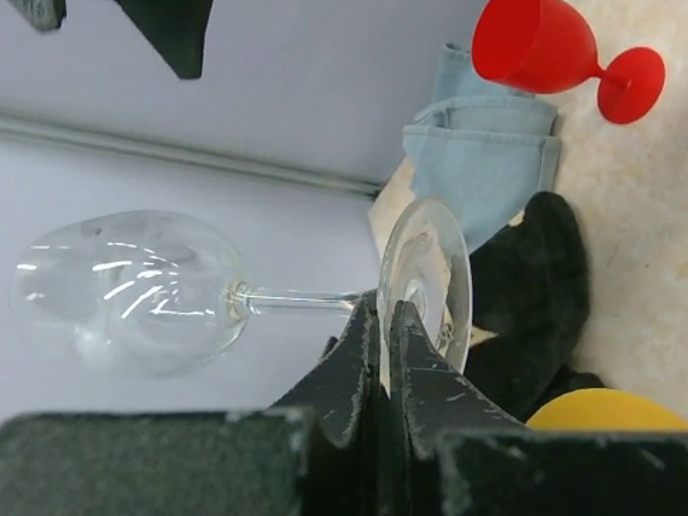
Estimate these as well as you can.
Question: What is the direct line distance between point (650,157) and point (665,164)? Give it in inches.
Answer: approx 0.8 in

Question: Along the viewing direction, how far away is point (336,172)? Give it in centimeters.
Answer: Its depth is about 98.6 cm.

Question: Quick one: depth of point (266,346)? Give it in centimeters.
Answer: 76.5 cm from the camera.

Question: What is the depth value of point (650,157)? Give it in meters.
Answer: 0.491 m or so.

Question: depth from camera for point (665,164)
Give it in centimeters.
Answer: About 47.5 cm.

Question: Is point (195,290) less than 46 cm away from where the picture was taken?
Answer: Yes

